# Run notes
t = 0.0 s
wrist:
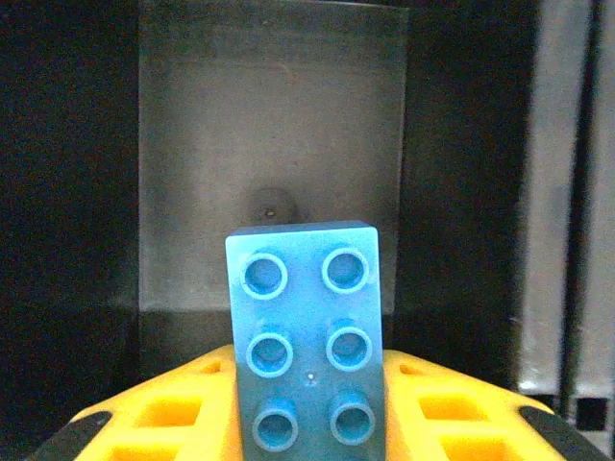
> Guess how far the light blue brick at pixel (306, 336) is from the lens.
7.7 cm
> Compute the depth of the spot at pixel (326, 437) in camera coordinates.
7.8 cm
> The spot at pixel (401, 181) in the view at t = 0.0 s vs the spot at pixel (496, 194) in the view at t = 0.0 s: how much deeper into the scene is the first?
6.1 cm
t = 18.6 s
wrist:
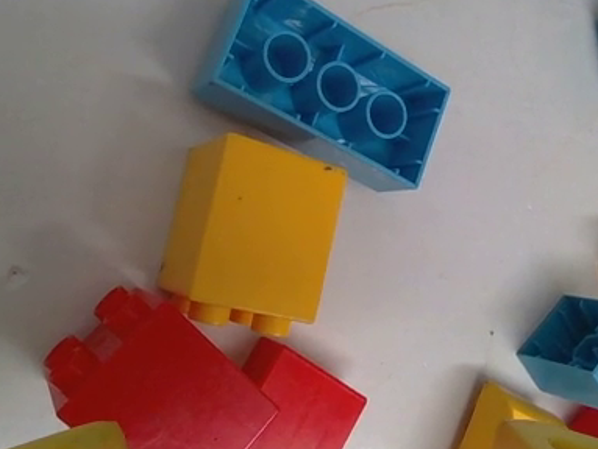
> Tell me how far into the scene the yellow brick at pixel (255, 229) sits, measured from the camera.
13.9 cm
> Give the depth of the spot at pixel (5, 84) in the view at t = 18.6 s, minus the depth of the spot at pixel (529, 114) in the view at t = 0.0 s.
7.3 cm
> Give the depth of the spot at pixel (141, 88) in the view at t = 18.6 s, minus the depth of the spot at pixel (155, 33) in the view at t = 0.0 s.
2.5 cm
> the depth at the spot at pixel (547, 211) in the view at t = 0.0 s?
7.2 cm
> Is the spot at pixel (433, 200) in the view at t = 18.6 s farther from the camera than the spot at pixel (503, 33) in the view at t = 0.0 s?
yep
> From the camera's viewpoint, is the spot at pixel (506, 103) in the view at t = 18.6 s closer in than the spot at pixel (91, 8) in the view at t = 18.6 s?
nope
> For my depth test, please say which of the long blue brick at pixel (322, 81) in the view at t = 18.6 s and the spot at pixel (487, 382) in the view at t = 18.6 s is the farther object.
the spot at pixel (487, 382) in the view at t = 18.6 s
